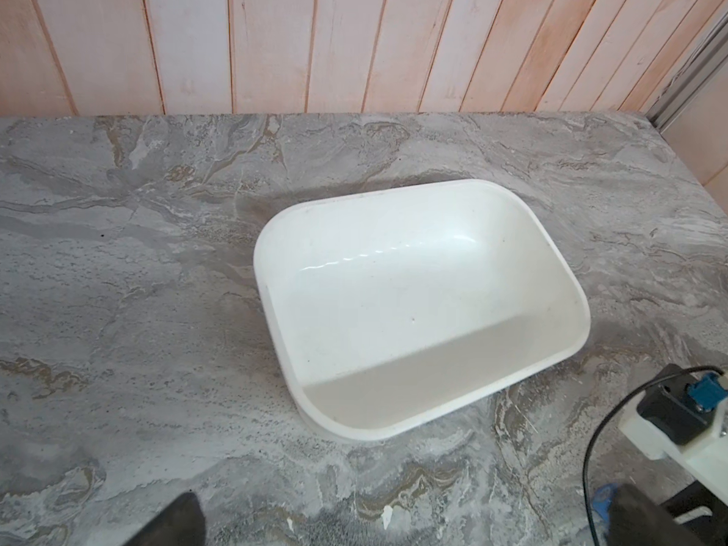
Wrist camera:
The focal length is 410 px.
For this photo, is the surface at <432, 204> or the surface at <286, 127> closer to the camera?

The surface at <432, 204>

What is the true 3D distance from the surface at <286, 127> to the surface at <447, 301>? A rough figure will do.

Approx. 24 centimetres

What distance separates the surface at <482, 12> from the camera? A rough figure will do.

Approx. 44 centimetres

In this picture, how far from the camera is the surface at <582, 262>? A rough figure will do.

Approx. 43 centimetres

